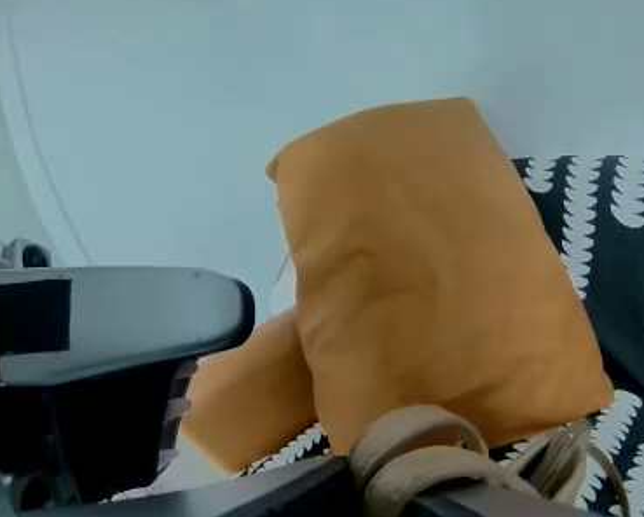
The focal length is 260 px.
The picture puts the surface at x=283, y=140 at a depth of 43.4 in.
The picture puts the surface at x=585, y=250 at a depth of 10.5 in.
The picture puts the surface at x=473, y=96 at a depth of 17.1 in.
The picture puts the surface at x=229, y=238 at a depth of 47.8 in.
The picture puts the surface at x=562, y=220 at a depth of 11.7 in.
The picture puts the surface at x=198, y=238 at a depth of 46.2 in.
